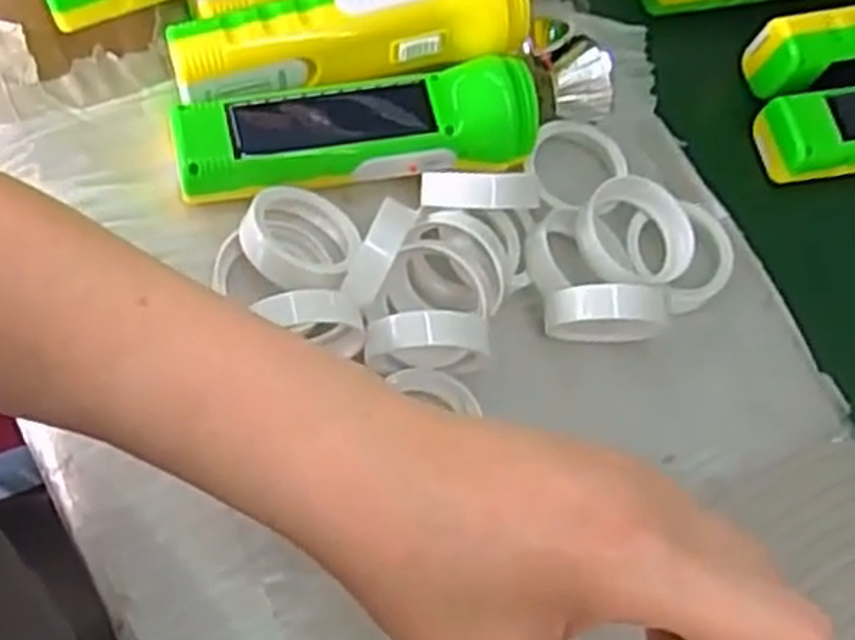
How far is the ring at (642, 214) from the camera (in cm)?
43.6
